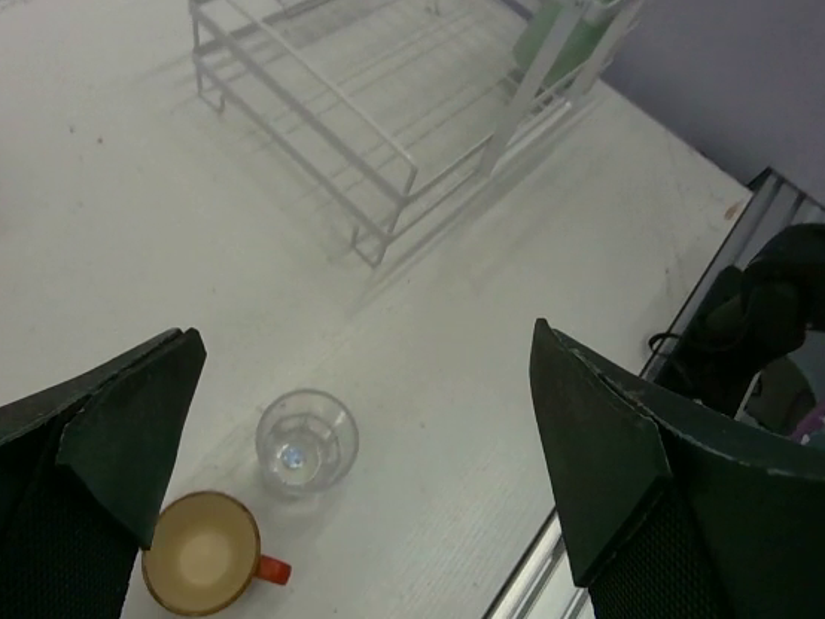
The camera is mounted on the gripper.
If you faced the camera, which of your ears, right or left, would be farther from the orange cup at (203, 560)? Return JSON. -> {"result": "left"}
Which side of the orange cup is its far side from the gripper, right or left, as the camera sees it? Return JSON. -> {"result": "left"}
